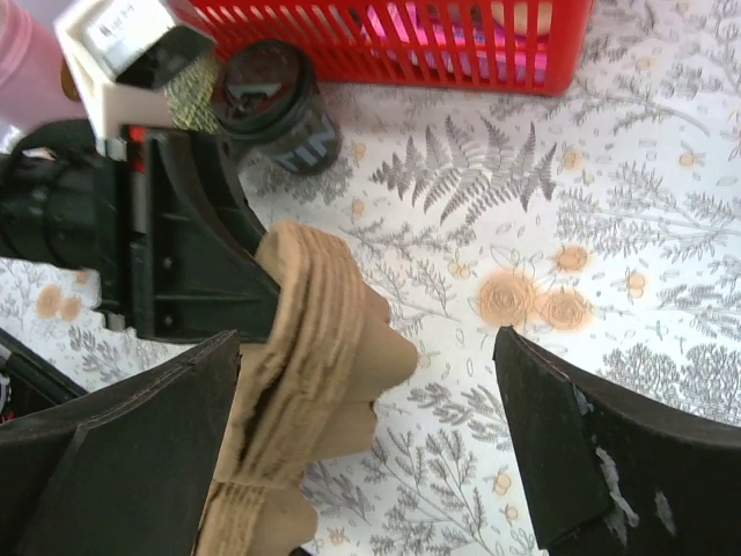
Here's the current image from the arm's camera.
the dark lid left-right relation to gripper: Left
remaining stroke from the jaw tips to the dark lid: 26.1 centimeters
